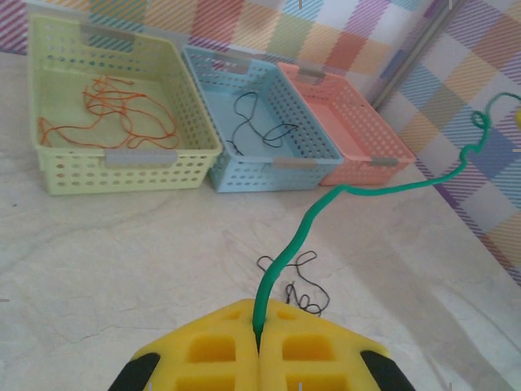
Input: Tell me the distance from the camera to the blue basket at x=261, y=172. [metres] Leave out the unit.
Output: 0.464
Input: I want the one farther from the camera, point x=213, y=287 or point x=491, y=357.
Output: point x=491, y=357
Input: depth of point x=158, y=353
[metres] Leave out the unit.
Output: 0.064
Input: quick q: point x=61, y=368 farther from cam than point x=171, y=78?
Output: nope
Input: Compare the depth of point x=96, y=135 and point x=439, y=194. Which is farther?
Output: point x=439, y=194
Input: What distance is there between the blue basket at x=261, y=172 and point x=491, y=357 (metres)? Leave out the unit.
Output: 0.442
